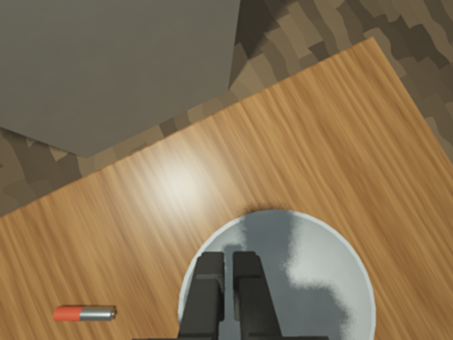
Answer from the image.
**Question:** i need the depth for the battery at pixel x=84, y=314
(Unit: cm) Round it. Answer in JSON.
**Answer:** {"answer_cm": 20}

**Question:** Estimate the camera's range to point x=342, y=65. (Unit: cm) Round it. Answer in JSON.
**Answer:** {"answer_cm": 25}

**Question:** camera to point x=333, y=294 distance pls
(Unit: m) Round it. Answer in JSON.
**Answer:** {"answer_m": 0.21}

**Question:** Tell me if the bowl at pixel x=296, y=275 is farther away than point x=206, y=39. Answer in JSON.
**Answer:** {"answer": false}

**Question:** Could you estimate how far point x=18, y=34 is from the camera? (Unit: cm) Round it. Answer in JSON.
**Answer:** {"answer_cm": 35}

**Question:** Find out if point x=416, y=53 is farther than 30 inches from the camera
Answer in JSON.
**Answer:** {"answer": true}

